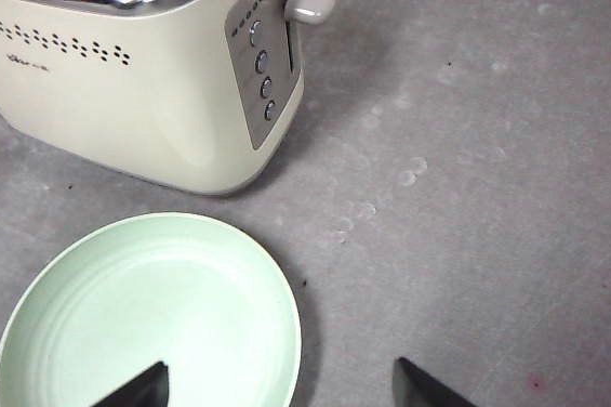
Query: If the gripper is at the image centre, which way, right or left, must it move in the image to get away from the plate @ column 176, row 289?
Result: right
Query: With pixel x increasing to the right, is the plate @ column 176, row 289's x-coordinate minus the image centre's x negative or positive?
Result: negative
